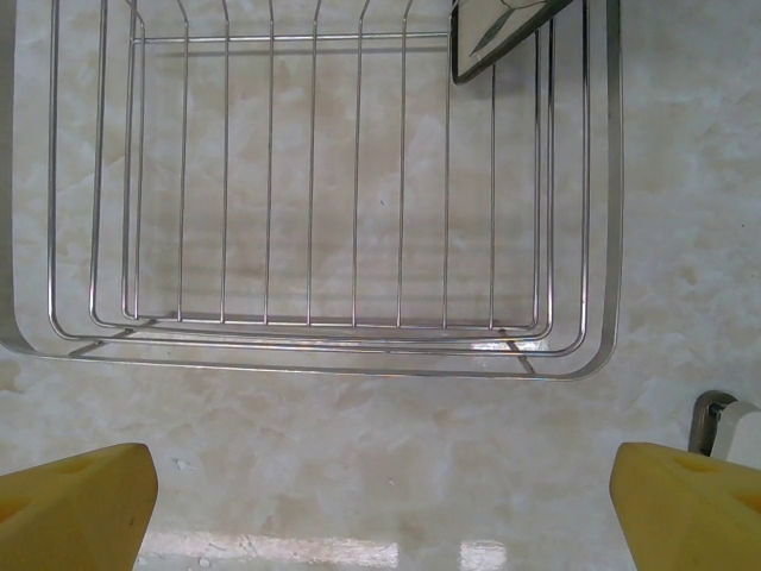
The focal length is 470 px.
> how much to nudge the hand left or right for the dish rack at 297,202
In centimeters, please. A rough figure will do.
left by 6 centimeters
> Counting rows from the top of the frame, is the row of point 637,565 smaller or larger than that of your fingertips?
larger
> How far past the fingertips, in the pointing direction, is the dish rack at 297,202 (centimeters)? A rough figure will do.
26 centimeters
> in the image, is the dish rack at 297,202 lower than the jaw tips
no
